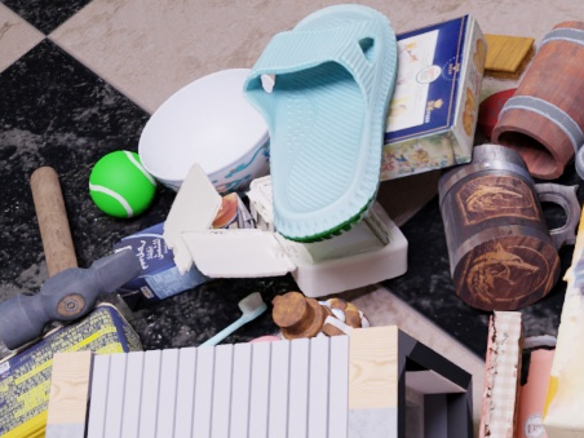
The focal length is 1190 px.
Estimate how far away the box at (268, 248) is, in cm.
97.9
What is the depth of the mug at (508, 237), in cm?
91.5
